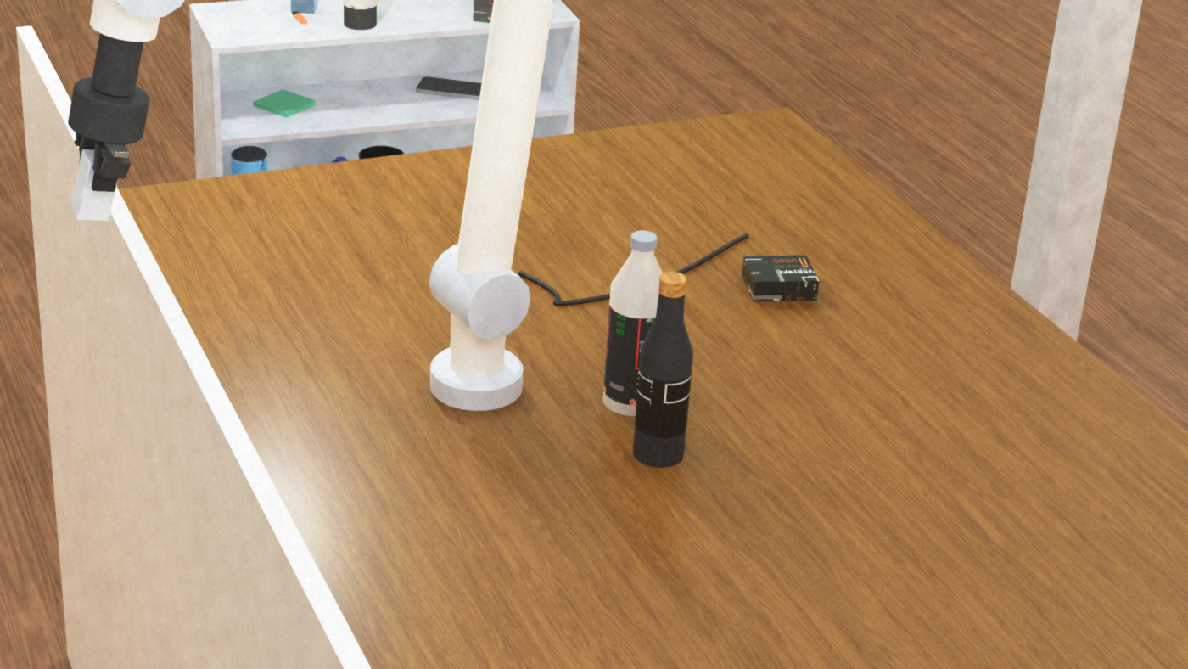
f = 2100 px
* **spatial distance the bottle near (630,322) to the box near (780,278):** 39 centimeters.
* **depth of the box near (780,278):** 279 centimeters.
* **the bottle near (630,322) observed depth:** 246 centimeters.
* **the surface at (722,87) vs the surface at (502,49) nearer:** The surface at (502,49).
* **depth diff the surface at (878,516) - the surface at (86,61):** -310 centimeters.
